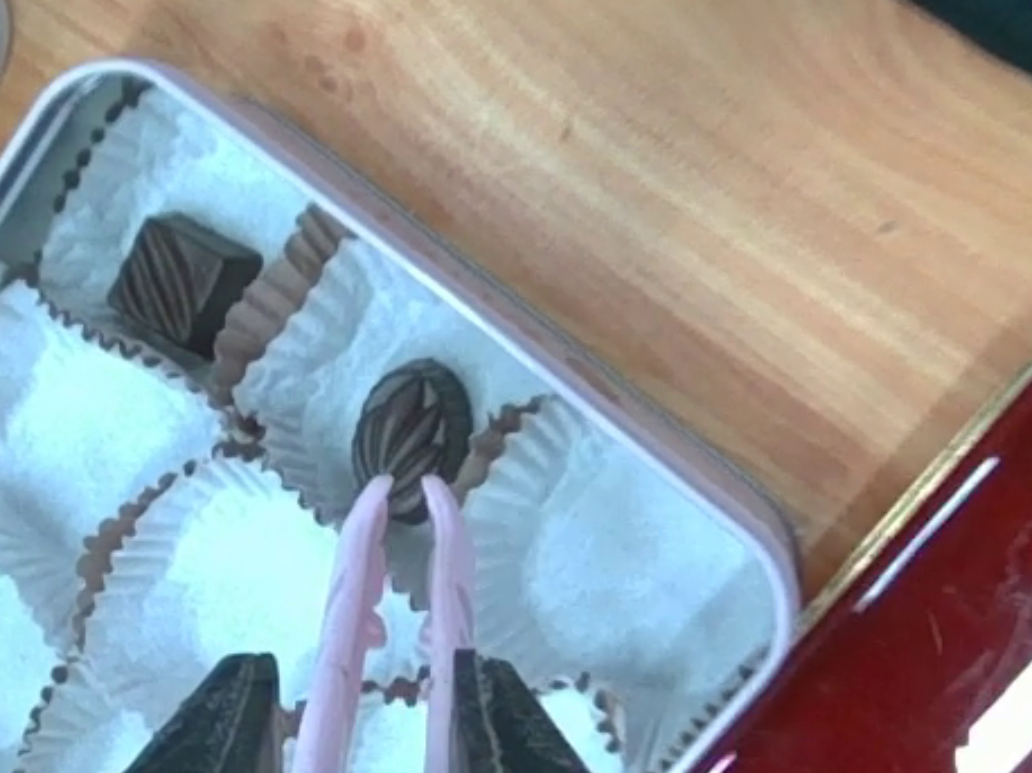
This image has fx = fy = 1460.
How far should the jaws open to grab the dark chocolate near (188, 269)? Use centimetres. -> 2.6 cm
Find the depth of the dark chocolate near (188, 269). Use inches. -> 12.8 in
